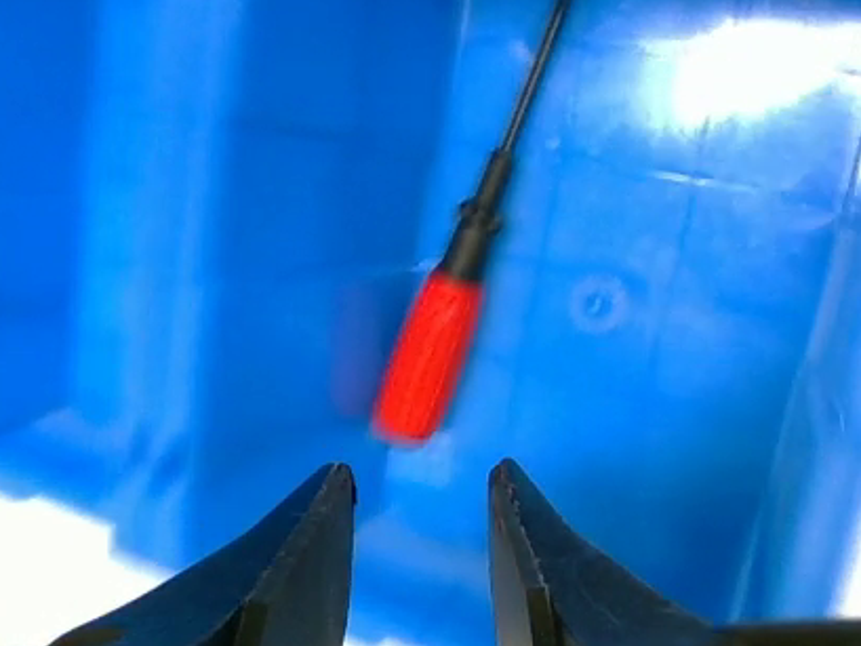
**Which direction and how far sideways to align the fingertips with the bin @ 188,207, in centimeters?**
About 5.3 centimeters to the left, I think.

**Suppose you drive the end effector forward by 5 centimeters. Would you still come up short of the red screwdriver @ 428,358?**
yep

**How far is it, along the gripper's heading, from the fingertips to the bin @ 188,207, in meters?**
Something like 0.067 meters.

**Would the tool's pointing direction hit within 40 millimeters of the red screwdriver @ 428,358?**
nope

